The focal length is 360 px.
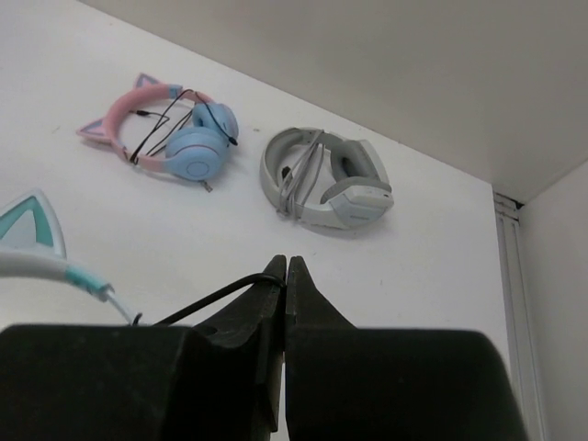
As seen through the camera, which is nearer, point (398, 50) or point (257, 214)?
point (257, 214)

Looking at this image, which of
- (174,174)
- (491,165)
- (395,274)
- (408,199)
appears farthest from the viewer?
(491,165)

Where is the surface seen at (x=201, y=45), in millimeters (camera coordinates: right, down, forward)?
(-204, -351, 730)

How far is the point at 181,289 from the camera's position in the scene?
47.1 centimetres

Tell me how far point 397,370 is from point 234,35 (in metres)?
0.77

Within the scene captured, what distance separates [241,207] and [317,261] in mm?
147

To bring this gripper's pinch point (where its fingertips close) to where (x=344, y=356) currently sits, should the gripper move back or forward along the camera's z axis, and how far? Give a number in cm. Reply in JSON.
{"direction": "back", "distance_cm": 11.7}

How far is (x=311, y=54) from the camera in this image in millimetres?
686

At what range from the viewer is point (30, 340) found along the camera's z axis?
3.3 cm

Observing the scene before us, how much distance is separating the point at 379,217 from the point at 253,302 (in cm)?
51.4

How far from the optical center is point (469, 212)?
0.73 meters

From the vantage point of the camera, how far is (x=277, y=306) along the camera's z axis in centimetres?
9.4

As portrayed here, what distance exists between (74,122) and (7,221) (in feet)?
1.41

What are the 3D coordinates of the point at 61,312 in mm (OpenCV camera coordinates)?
(-279, 110, 414)

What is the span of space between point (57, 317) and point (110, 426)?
476 mm

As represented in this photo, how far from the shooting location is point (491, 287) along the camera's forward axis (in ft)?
2.11

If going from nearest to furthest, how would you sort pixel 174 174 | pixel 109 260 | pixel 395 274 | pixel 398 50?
pixel 109 260 → pixel 174 174 → pixel 395 274 → pixel 398 50

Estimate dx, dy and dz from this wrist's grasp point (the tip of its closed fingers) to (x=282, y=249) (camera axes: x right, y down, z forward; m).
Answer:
(-0.024, 0.029, 0.403)

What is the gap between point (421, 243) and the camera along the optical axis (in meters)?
0.65

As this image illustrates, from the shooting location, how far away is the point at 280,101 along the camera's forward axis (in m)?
0.74

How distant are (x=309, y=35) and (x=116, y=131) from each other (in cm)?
37.7

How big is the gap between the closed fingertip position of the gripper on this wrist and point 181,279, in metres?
0.37

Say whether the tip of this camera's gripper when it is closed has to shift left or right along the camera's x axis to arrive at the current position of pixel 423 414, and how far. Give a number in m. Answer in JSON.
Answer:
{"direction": "right", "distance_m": 0.016}

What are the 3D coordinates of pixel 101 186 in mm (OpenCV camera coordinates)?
(-289, -46, 516)

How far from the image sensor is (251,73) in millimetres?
752

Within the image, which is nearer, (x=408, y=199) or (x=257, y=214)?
(x=257, y=214)

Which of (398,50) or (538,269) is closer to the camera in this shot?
(398,50)
